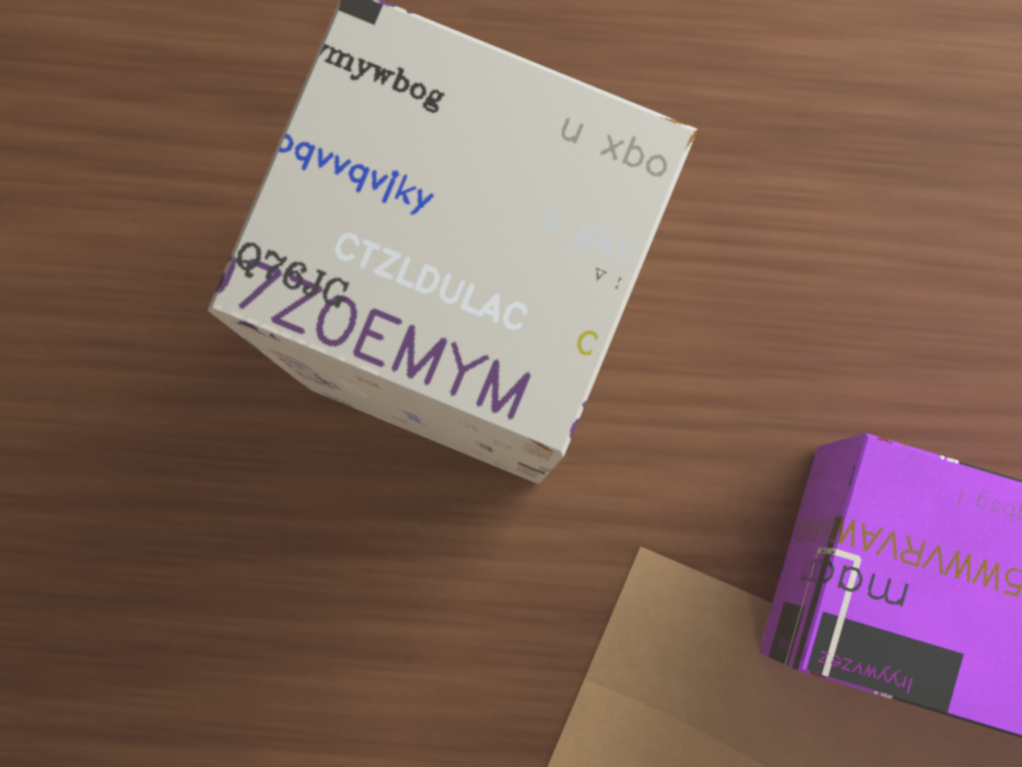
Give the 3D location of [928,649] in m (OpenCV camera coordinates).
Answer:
(0.106, 0.067, 0.499)

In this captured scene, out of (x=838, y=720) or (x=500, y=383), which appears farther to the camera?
(x=838, y=720)

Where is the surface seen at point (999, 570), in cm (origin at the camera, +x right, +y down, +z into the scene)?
(12.4, 4.7, 50.1)

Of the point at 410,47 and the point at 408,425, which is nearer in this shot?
the point at 410,47

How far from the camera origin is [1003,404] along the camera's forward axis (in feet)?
1.912

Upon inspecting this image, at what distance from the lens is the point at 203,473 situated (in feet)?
1.901

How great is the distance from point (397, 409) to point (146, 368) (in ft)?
0.458

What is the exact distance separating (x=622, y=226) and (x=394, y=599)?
23.0 centimetres

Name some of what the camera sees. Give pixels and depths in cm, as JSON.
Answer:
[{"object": "box", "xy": [449, 235], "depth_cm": 37.4}]

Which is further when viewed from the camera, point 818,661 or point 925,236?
point 925,236

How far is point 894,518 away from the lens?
1.647 ft

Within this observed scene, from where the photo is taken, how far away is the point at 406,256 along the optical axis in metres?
0.374

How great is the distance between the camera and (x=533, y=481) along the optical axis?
577 millimetres

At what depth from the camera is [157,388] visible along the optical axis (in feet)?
1.906

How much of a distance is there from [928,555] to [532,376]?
0.560ft

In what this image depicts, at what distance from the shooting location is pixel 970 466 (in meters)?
0.503

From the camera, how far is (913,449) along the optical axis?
50.3 centimetres

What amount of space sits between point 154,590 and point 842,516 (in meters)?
0.204
